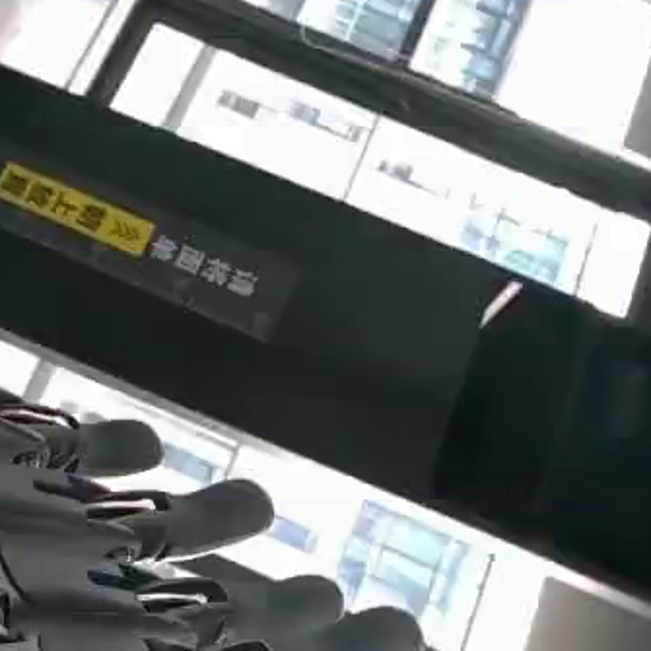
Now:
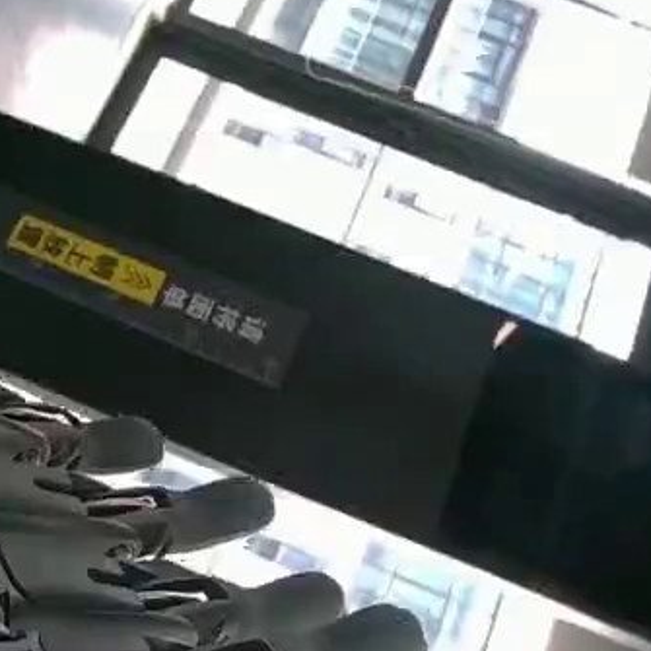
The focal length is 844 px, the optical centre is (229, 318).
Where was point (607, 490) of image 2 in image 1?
[601, 451]
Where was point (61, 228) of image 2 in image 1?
[47, 178]
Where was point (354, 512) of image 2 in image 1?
[342, 467]
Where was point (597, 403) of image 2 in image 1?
[590, 368]
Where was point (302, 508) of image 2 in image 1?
[288, 464]
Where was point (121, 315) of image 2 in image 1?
[106, 267]
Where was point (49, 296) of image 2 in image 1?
[35, 248]
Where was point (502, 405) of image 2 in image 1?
[496, 364]
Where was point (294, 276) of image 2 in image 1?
[286, 232]
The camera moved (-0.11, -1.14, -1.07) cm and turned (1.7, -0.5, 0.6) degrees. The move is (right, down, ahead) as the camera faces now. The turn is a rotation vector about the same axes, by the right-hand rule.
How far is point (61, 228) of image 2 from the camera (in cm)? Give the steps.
Match in image 1: (47, 178)
Lens distortion: small
Without the rotation = (47, 178) rotated by (-1.7, 0.5, -0.6) degrees = (54, 206)
Shift in y = 206 − 228 = -22 px
Pixels from centre = 206 − 318 = -112 px
Depth = (focal length × move down − pixels from centre × move ahead) ÷ shift = (844 × (-1.14) − (-112) × (-1.07)) ÷ (-22) = (-962.16 − 119.84) ÷ (-22) = -1082 ÷ (-22) = 49.2 cm
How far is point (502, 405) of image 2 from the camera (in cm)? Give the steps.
Match in image 1: (496, 364)
Lens distortion: small
Without the rotation = (496, 364) rotated by (-1.7, 0.5, -0.6) degrees = (505, 386)
Shift in y = 386 − 405 = -19 px
Pixels from centre = 386 − 318 = 68 px
Depth = (focal length × move down − pixels from centre × move ahead) ÷ shift = (844 × (-1.14) − 68 × (-1.07)) ÷ (-19) = (-962.16 − (-72.76)) ÷ (-19) = -889.4 ÷ (-19) = 46.8 cm
